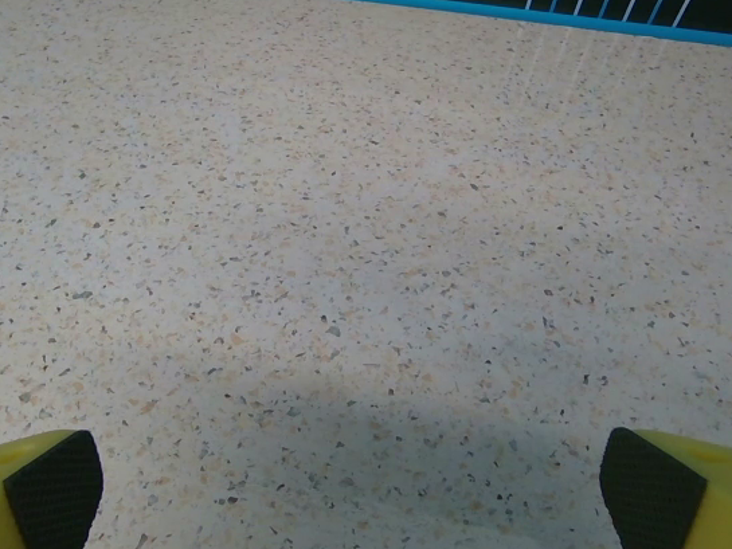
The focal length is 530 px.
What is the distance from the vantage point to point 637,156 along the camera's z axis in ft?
0.929

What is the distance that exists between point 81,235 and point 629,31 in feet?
1.267

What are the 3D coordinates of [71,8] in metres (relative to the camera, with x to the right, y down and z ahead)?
(-0.204, -0.184, 0.347)

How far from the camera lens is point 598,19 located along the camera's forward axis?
0.381 meters

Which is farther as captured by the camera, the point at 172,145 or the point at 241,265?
the point at 172,145

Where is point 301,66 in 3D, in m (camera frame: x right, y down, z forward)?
(-0.040, -0.128, 0.317)

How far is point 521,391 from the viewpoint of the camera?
0.193m

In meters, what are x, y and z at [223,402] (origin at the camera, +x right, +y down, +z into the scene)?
(-0.050, 0.044, 0.182)

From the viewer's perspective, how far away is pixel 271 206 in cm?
24.2

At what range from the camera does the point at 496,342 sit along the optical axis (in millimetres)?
205

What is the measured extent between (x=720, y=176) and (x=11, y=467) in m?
0.320

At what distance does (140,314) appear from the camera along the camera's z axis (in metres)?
0.201

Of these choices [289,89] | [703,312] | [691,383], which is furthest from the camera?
[289,89]

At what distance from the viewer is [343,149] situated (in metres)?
0.270

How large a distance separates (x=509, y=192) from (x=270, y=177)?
117mm

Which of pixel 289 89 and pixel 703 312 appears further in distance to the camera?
pixel 289 89

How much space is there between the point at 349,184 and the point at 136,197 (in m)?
0.101

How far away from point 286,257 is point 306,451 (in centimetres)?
8.4

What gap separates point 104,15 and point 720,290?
0.394 metres

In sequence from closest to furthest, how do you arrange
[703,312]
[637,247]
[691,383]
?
1. [691,383]
2. [703,312]
3. [637,247]

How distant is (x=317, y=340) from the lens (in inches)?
7.86

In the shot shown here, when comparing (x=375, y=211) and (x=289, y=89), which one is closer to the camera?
(x=375, y=211)

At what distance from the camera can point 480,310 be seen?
213 millimetres
